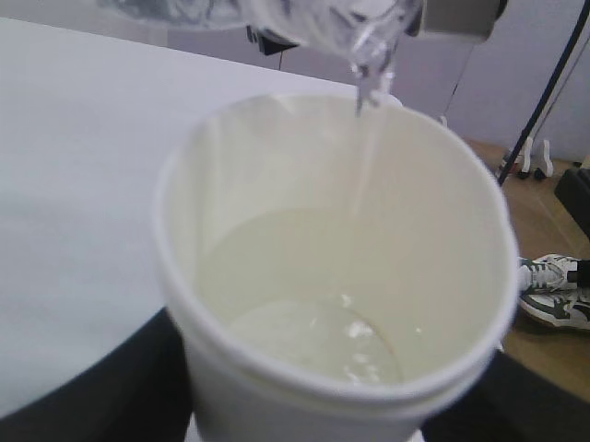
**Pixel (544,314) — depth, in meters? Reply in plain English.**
Around 1.31 m.

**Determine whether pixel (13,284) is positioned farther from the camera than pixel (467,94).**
no

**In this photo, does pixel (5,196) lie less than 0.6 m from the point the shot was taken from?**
yes

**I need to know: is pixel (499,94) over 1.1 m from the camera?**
yes

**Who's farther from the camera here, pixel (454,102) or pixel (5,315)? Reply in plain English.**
That would be pixel (454,102).

